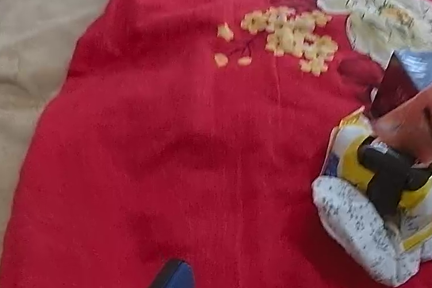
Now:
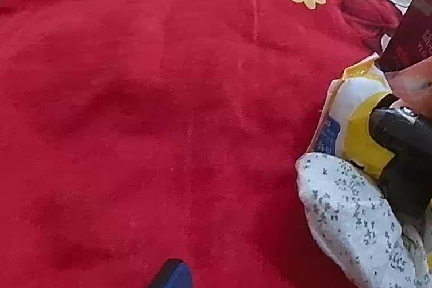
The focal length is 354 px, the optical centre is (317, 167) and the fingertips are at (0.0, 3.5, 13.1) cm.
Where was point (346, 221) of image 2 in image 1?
[343, 215]
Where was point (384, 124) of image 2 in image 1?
[365, 155]
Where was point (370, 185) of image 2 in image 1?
[361, 195]
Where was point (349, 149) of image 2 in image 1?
[346, 172]
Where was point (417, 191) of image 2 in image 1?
[391, 196]
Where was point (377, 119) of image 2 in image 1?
[362, 152]
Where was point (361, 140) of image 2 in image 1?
[353, 166]
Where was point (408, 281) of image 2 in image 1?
[389, 257]
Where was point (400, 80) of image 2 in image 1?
[379, 124]
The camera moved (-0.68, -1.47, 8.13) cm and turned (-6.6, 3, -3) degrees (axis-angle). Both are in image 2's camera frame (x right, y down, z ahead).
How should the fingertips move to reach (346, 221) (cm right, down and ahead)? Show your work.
Match in image 1: (343, 215)
Lens distortion: small
Without the rotation = (343, 215) rotated by (6.6, -3, 3) degrees = (323, 175)
Parallax in y = 175 - 221 = -46 px
Pixels from centre = 175 - 167 = 8 px
Depth = (focal length * move down - pixels from centre * move ahead) / parallax = (354 * (-1.47) - 8 * 8.13) / (-46) = (-520.38 - 65.04) / (-46) = -585.42 / (-46) = 12.7 cm
Right of the camera = (x - centre x) * depth / focal length = (346 - 317) * 12.7 / 354 = 1.0 cm
Down from the camera = (y - centre y) * depth / focal length = (221 - 167) * 12.7 / 354 = 1.9 cm
From the fingertips = (right, down, depth) - fingertips = (1.0, 1.9, 12.7) - (0.0, 3.5, 13.1) = (1.0, -1.6, -0.4) cm
Is that point where the fingertips would close? maybe
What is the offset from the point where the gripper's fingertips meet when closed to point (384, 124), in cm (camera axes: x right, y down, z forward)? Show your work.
Match in image 1: (365, 155)
Lens distortion: small
Without the rotation = (365, 155) rotated by (6.6, -3, 3) degrees = (348, 116)
Parallax in x = 348 - 384 = -36 px
Pixels from centre = 348 - 317 = 31 px
Depth = (focal length * move right - pixels from centre * move ahead) / parallax = (354 * (-0.68) - 31 * 8.13) / (-36) = (-240.72 - 252.03) / (-36) = -492.75 / (-36) = 13.7 cm
Right of the camera = (x - centre x) * depth / focal length = (384 - 317) * 13.7 / 354 = 2.6 cm
Down from the camera = (y - centre y) * depth / focal length = (124 - 167) * 13.7 / 354 = -1.7 cm
From the fingertips = (right, down, depth) - fingertips = (2.6, -1.7, 13.7) - (0.0, 3.5, 13.1) = (2.6, -5.2, 0.6) cm
Is that point where the fingertips would close? no
